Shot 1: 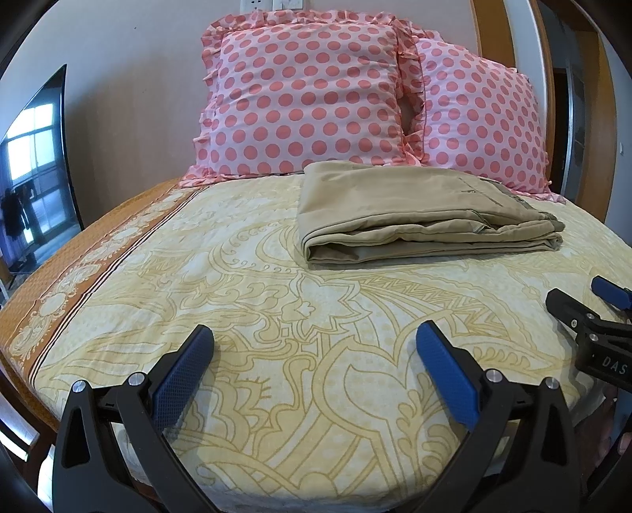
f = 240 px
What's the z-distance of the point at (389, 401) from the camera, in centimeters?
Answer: 8.4
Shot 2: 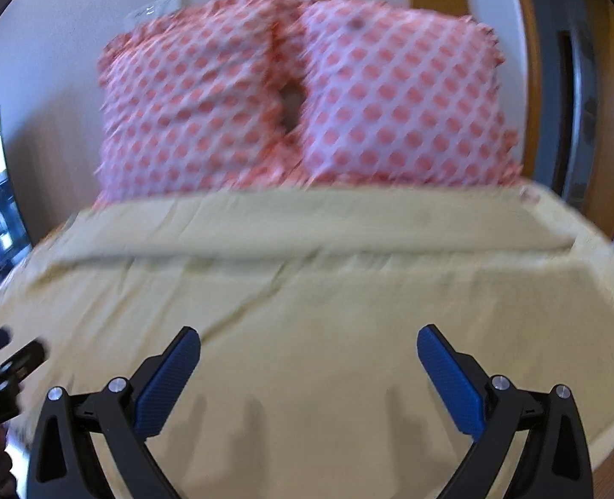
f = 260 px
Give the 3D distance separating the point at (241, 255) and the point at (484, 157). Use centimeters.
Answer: 40.8
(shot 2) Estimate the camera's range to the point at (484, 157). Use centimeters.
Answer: 34.7
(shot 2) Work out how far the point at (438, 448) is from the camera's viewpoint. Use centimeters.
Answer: 9.0
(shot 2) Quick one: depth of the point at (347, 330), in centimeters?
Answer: 17.0
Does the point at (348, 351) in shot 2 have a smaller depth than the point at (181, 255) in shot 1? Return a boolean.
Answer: True
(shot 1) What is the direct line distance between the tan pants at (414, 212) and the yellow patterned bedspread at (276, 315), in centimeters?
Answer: 12.3
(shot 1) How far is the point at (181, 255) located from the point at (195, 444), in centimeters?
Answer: 16.2
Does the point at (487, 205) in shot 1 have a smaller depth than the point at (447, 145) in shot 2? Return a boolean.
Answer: True
